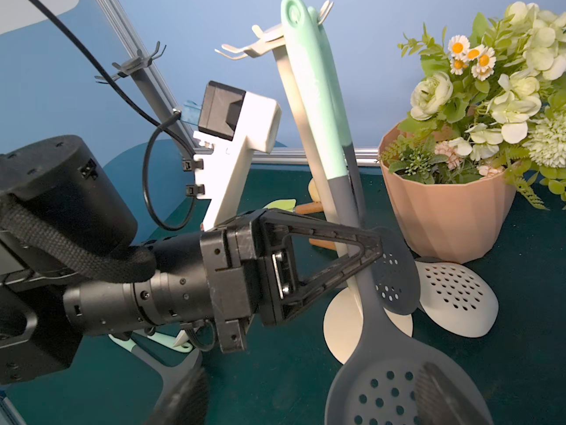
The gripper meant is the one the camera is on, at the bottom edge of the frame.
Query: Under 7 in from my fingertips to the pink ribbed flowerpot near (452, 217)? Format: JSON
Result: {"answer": false}
